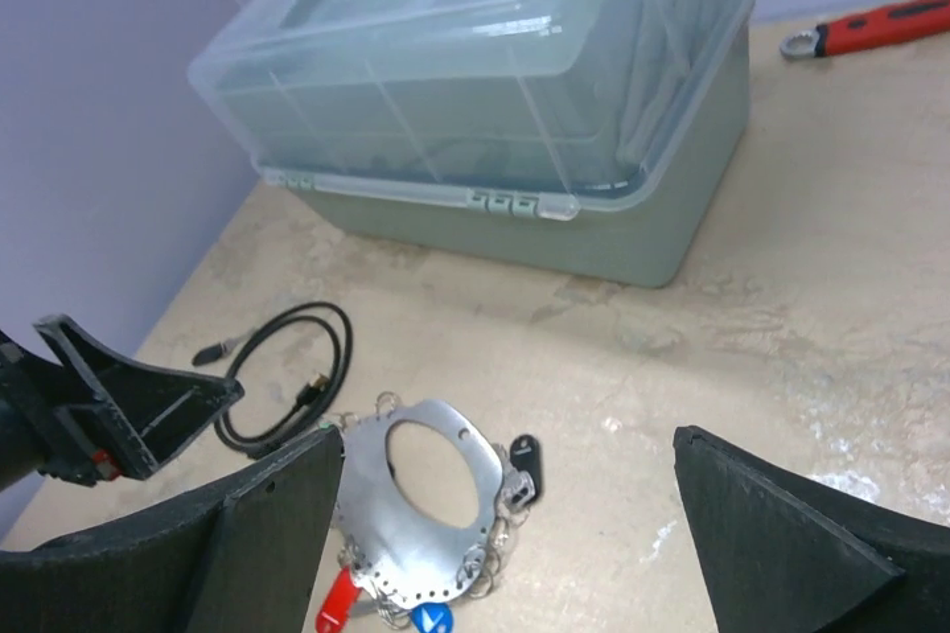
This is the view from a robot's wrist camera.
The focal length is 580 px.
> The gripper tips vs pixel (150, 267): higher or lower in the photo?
Lower.
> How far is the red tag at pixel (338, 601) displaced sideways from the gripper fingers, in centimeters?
Left: 11.8 cm.
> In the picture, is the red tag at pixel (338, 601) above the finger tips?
No.
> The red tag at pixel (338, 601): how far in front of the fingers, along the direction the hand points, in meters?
Approx. 0.048 m.
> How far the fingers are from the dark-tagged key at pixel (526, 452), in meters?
Approx. 0.248 m.
